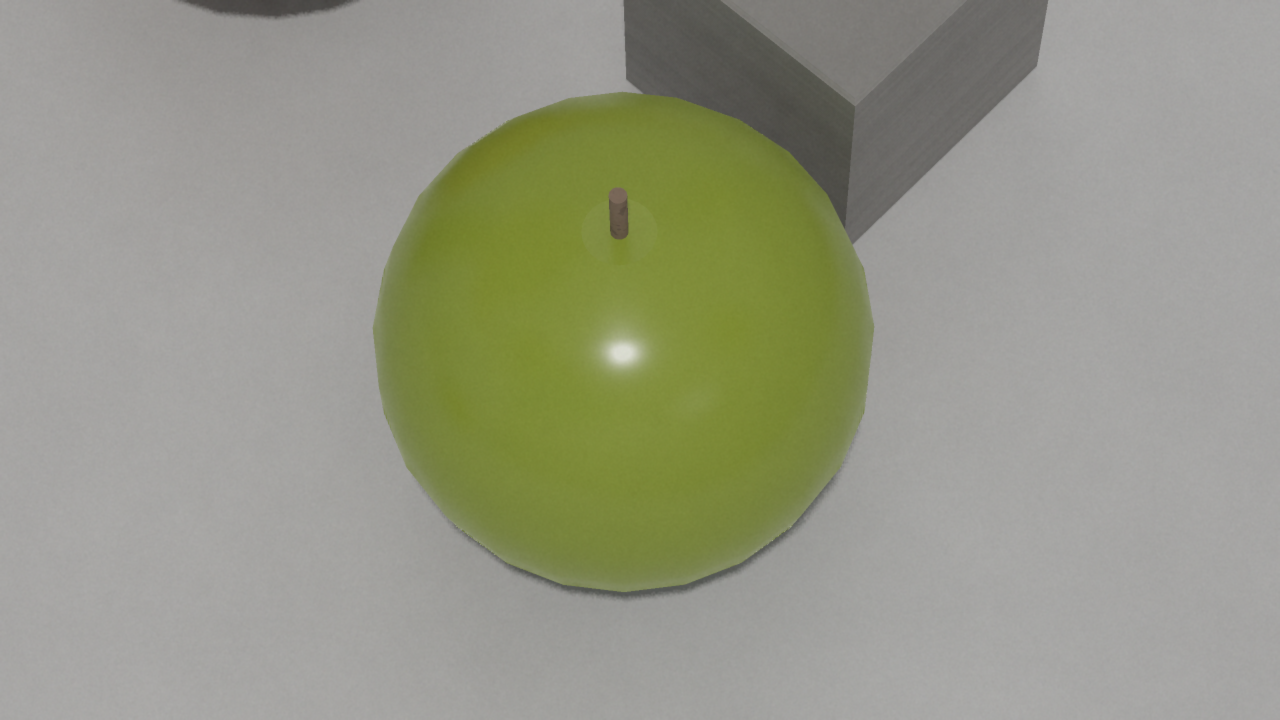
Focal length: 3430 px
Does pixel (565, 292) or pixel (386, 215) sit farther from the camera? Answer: Pixel (386, 215).
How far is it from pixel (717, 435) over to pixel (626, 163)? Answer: About 4.0 cm.
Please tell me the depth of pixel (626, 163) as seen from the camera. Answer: About 47.4 cm.
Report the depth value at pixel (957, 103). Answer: About 53.6 cm.
